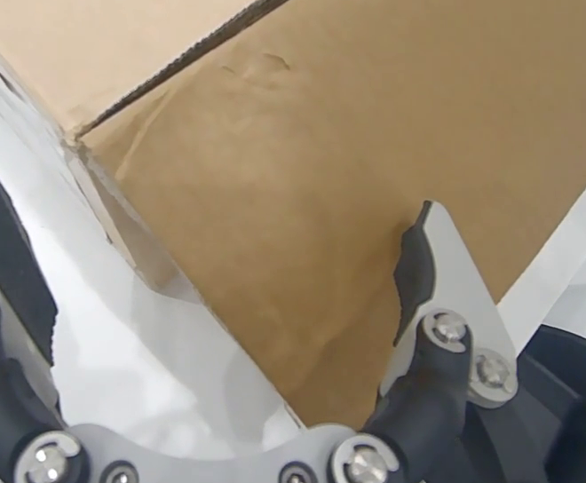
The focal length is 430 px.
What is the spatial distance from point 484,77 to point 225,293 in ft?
0.40

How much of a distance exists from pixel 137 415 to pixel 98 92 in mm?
183

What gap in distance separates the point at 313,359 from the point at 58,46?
119 mm

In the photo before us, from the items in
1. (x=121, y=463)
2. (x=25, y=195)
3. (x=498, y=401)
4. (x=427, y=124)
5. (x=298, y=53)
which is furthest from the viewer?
(x=25, y=195)

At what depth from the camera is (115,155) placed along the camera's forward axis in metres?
0.10

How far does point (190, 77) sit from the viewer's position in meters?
0.11

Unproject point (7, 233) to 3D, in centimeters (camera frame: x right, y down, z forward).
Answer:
(-7.1, -0.1, 9.5)

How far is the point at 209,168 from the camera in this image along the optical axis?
0.11 metres

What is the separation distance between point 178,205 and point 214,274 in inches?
0.84

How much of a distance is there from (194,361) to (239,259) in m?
0.14

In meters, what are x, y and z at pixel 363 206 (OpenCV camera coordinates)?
(0.021, -0.011, 0.137)

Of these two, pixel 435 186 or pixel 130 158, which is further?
pixel 435 186

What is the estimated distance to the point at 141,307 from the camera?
24.0cm

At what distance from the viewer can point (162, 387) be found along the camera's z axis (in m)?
0.23

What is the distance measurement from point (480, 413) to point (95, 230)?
227 millimetres

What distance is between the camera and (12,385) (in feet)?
0.22

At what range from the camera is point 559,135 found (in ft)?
0.62

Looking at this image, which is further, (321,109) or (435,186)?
(435,186)

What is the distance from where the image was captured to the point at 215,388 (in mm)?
234

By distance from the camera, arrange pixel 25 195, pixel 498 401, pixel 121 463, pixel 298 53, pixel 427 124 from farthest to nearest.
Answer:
1. pixel 25 195
2. pixel 427 124
3. pixel 298 53
4. pixel 498 401
5. pixel 121 463

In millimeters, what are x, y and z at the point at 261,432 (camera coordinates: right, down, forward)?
(-17, 99, 232)

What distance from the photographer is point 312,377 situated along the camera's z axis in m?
0.14
